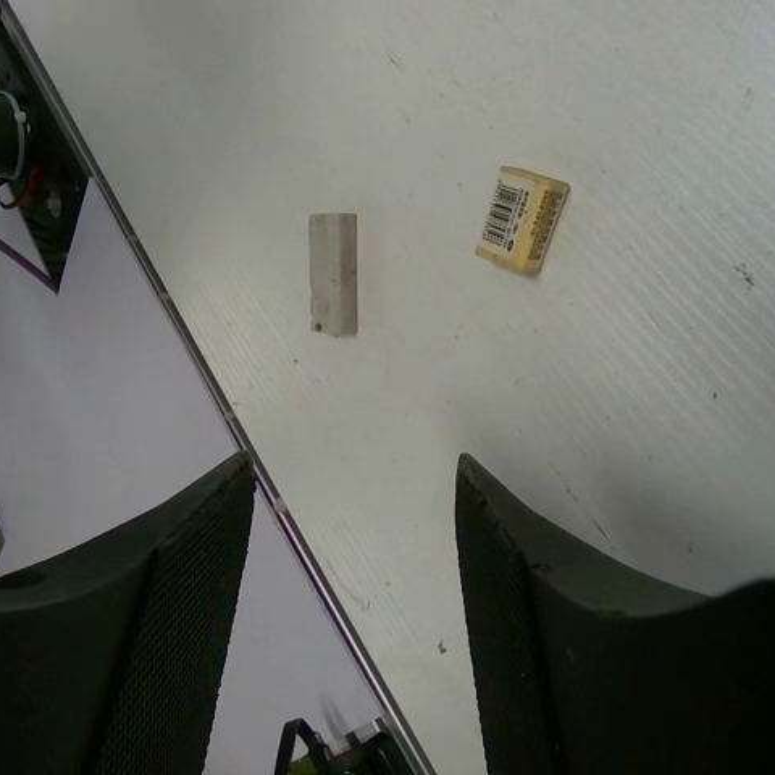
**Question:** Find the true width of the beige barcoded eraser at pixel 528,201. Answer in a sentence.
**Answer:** The width across the beige barcoded eraser at pixel 528,201 works out to 24 mm.

